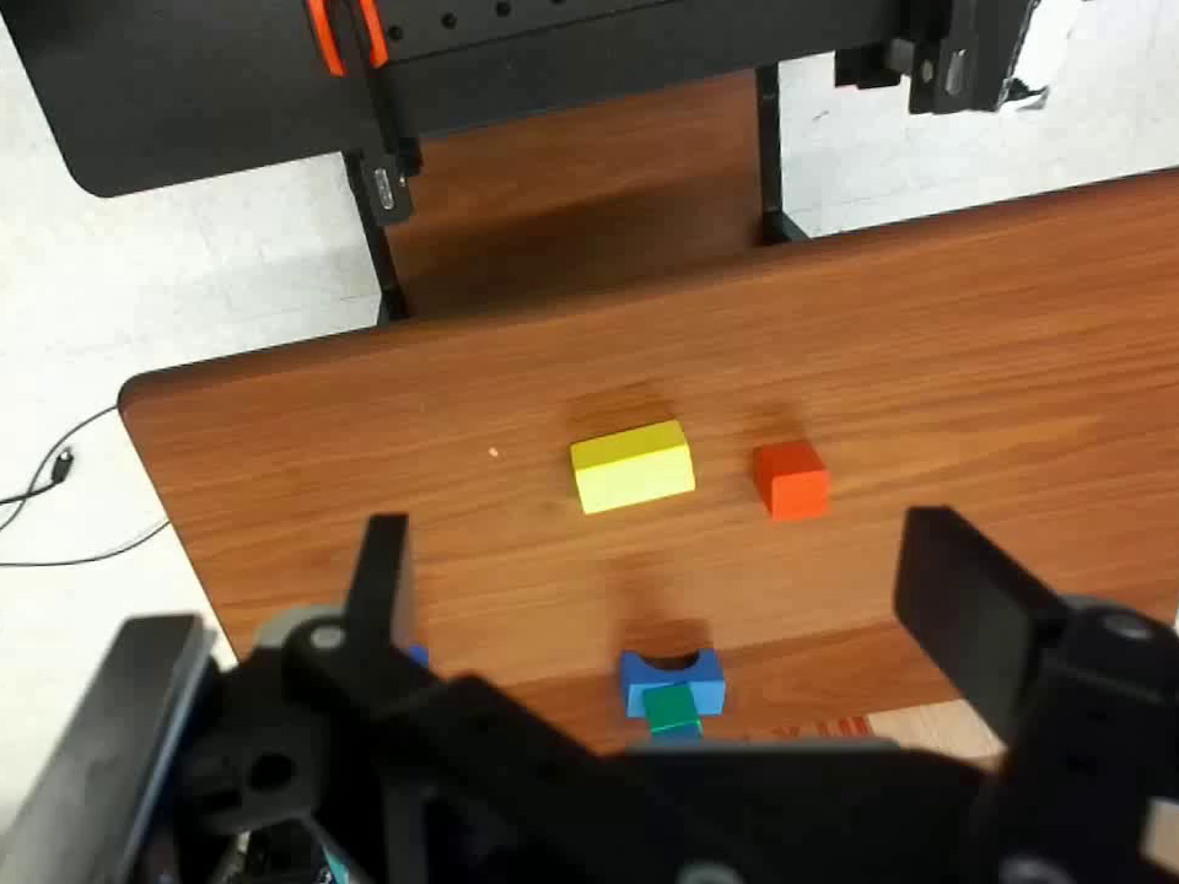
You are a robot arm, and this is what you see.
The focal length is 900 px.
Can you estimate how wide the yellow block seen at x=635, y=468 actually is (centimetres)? ~4.0 centimetres
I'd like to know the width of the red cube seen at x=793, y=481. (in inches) ~1.6 inches
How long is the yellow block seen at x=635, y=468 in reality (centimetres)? ~6.3 centimetres
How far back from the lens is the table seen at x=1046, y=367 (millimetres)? ~483 millimetres
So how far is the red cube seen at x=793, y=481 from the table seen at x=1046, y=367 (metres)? ~0.150 metres
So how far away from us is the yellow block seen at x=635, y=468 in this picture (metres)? ~0.477 metres
